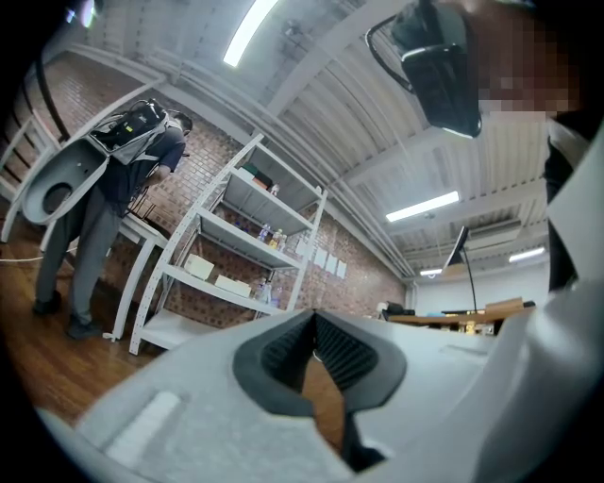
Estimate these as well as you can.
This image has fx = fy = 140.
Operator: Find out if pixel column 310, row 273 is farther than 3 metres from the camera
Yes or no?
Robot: no
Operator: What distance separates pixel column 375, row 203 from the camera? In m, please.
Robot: 2.65 metres
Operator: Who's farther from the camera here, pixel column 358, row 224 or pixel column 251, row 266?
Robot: pixel column 358, row 224
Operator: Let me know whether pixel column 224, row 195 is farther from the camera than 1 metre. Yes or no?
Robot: yes
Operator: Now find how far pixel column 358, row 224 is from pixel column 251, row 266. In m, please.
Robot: 2.35 metres
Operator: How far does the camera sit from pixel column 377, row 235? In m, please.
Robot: 2.77 metres
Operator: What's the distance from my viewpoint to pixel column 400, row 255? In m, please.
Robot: 3.13 metres
